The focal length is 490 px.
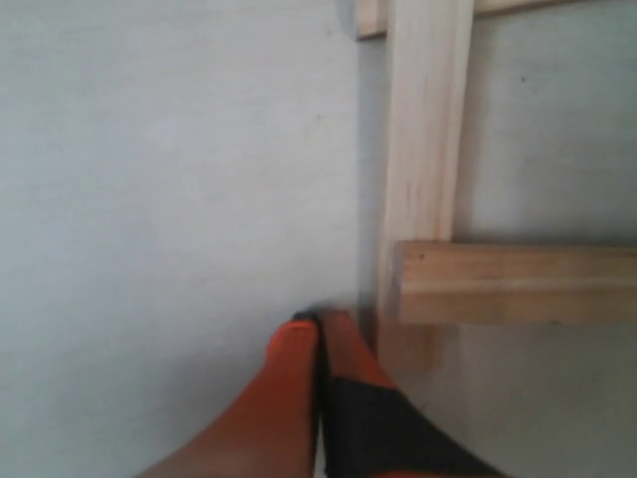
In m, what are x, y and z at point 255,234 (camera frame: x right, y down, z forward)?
(-0.015, 0.004, 0.117)

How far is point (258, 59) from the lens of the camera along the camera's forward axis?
4.47 inches

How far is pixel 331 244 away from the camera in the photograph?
12.1 cm

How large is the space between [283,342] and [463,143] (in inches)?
2.59

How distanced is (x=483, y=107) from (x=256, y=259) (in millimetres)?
67

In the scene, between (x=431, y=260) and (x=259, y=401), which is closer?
(x=259, y=401)

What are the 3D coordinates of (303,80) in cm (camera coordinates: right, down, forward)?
(-0.3, -3.2, 11.6)

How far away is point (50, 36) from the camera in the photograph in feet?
0.352

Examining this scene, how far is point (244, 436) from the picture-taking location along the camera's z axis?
0.223ft

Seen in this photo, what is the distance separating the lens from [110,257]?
11.4 centimetres

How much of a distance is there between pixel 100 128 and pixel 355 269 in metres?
0.068

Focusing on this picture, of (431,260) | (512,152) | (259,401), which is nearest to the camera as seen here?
(259,401)

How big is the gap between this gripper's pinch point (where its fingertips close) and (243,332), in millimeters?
20

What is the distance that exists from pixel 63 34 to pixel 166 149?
32 millimetres

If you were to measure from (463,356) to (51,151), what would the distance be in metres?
0.111

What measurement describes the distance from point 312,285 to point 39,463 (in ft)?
0.253

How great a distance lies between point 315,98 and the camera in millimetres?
116

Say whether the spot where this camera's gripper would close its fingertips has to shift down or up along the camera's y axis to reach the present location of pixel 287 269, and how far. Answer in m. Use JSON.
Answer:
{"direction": "up", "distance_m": 0.019}

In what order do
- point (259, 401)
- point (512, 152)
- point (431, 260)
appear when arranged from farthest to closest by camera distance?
point (512, 152) > point (431, 260) > point (259, 401)

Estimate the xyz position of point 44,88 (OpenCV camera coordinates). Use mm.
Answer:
(-60, -28, 108)

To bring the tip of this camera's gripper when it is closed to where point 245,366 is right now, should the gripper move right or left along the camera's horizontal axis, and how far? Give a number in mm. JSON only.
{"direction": "left", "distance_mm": 19}

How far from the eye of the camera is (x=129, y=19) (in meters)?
0.109

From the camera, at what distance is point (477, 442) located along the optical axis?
132 millimetres

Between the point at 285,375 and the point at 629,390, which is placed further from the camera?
the point at 629,390

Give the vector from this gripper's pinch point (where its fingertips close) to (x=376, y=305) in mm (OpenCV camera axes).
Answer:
(12, -11, -6)

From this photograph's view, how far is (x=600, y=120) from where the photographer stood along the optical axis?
12.7 centimetres

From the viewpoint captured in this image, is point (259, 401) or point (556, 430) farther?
point (556, 430)
